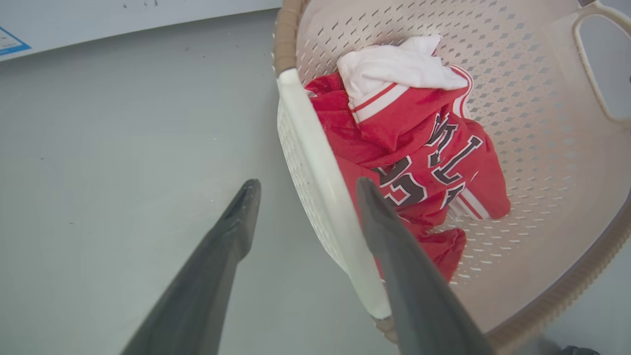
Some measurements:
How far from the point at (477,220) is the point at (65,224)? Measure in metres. ~0.426 m.
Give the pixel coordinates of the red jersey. (424,148)
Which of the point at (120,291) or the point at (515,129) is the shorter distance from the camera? The point at (120,291).
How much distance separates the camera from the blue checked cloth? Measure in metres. I can't tell, because I don't see any blue checked cloth.
